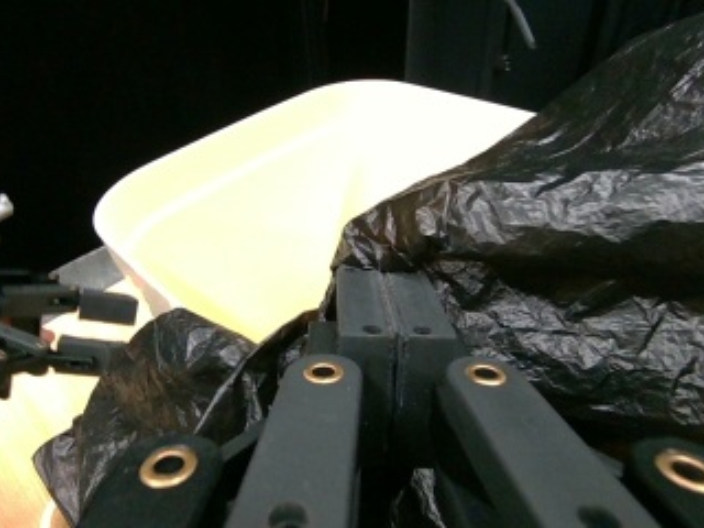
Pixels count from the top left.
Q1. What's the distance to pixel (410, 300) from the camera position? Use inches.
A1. Roughly 4 inches

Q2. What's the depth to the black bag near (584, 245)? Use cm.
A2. Roughly 9 centimeters

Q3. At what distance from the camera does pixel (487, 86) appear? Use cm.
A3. Roughly 141 centimeters

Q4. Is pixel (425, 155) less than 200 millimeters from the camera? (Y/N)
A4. N

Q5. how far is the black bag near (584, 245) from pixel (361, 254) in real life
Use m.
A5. Roughly 0.05 meters

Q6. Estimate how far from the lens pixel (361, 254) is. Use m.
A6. Roughly 0.12 meters

